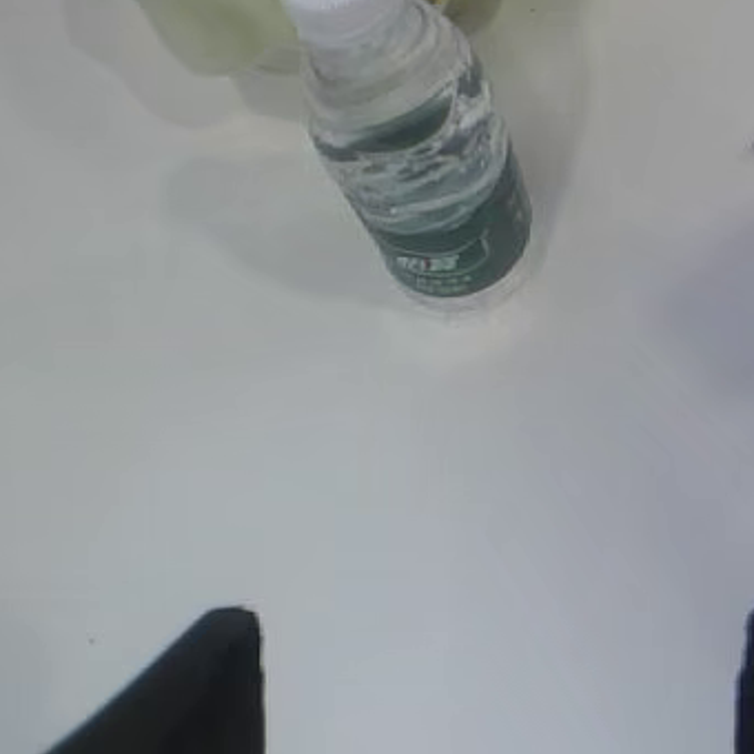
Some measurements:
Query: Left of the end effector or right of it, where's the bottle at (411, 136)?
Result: Left
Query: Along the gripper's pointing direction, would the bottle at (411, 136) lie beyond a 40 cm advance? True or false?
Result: False
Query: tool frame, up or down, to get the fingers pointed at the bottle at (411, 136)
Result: Up
